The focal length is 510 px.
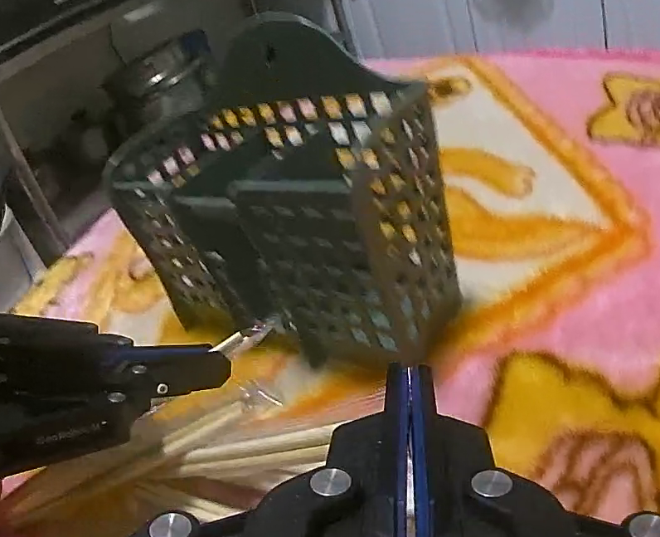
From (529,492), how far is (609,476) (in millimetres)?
126

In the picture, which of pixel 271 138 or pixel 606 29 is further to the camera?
pixel 606 29

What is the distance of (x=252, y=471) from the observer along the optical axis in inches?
7.97

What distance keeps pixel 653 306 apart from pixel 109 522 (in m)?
0.296

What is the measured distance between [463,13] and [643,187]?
1.328m

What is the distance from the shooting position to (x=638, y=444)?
0.170m

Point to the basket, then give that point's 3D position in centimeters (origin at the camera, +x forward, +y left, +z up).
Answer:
(313, 225), at (20.0, 0.7, 1.7)

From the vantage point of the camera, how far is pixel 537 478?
17.9cm

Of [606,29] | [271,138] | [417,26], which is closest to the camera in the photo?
[271,138]

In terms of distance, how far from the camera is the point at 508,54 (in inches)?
21.94

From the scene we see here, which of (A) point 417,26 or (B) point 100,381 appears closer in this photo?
(B) point 100,381

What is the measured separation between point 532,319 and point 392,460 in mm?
174

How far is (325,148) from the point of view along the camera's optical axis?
9.92 inches

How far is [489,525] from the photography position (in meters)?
0.074

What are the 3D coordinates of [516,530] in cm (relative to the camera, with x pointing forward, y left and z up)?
(6.7, -2.7, -4.1)

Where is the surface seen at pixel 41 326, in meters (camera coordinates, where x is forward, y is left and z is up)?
(0.228, 0.148, -0.030)

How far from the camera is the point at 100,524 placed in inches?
8.56

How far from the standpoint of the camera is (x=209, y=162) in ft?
0.847
